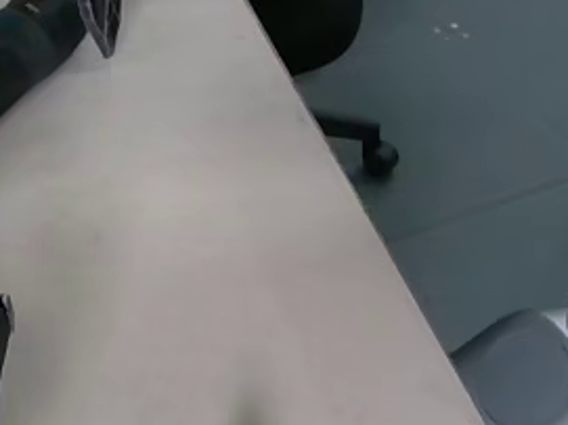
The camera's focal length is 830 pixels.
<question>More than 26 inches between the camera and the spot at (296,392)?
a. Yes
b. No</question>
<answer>b. No</answer>
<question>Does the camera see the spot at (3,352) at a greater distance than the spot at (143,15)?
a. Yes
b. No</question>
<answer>b. No</answer>
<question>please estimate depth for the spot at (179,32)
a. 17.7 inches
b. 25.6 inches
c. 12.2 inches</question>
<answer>a. 17.7 inches</answer>
